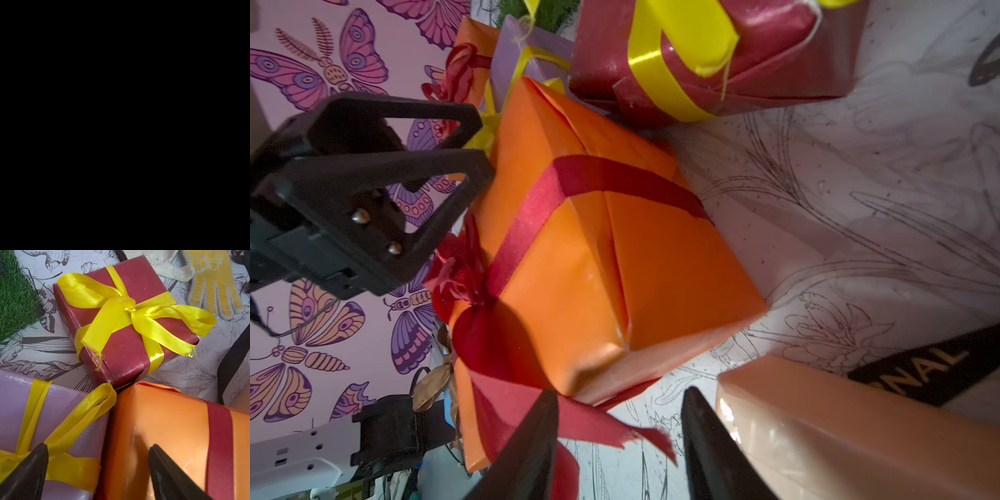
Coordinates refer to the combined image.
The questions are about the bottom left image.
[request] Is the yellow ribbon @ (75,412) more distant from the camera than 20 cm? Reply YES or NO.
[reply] NO
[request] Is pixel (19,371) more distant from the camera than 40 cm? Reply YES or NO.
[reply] NO
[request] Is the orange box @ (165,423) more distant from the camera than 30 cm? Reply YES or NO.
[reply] NO
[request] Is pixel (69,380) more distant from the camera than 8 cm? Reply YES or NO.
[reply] YES
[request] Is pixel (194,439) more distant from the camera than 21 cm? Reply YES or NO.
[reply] NO
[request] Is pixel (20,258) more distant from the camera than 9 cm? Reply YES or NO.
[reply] YES
